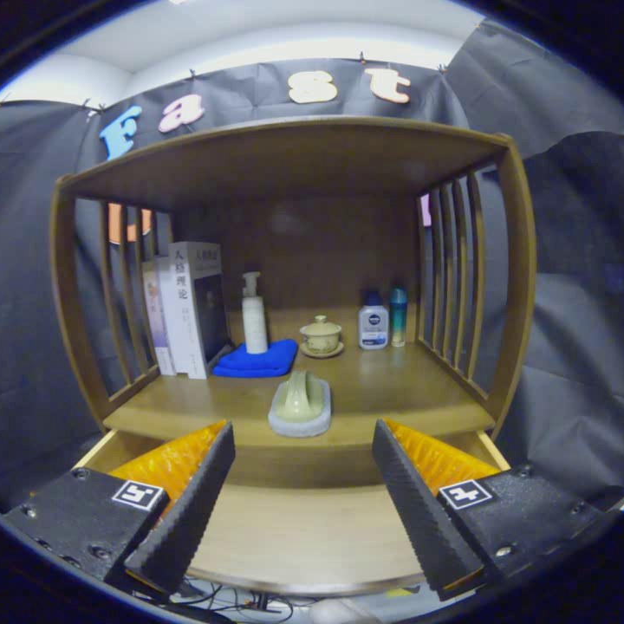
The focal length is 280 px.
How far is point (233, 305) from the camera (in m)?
0.594
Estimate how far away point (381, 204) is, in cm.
53.1
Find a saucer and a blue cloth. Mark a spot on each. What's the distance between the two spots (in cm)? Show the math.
Saucer: at (340, 347), depth ≈ 55.4 cm
Blue cloth: at (240, 365), depth ≈ 47.5 cm
Offset in the image plane ≈ 18.5 cm
Depth offset = 55.4 − 47.5 = 7.9 cm
Total distance = √(offset in the image plane² + depth offset²) = √(18.5² + 7.9²) = 20.1 cm
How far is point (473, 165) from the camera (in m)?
0.280
